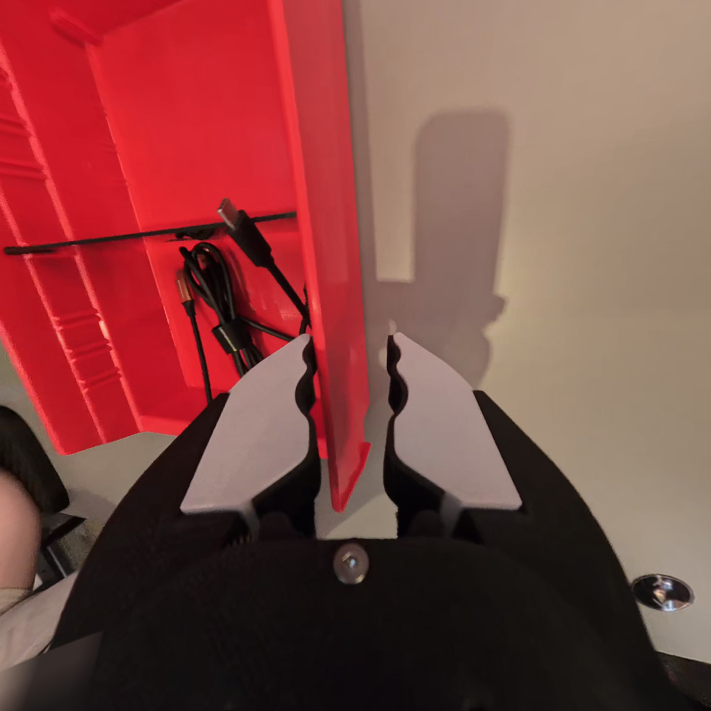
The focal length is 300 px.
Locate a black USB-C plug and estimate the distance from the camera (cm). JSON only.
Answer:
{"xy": [234, 221], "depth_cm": 11.5}

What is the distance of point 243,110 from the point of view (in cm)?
18.9

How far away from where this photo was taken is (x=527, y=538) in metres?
0.057

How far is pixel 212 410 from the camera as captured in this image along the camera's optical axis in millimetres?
87

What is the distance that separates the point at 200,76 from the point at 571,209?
0.779 feet

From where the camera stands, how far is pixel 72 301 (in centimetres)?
20.6

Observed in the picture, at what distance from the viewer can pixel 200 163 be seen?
20.9 centimetres

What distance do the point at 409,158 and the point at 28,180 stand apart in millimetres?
233

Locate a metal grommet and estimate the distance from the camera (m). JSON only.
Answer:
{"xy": [661, 592], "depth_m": 0.215}

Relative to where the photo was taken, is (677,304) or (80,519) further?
(80,519)

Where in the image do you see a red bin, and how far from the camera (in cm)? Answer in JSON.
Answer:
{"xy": [192, 134], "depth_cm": 20.4}

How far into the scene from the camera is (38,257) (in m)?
0.188

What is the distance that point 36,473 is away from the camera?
16.97 inches

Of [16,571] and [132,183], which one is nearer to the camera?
[132,183]

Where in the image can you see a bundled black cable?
(219, 292)

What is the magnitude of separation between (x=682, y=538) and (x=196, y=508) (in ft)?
0.979

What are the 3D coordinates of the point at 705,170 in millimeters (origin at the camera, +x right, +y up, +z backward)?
(162, 86, -138)

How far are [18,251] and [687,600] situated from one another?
1.618ft

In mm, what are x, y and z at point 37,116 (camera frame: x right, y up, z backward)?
(-196, 147, -184)

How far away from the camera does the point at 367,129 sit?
0.174 m

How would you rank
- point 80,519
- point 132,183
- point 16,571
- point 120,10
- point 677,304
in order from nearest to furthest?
point 677,304 → point 120,10 → point 132,183 → point 16,571 → point 80,519
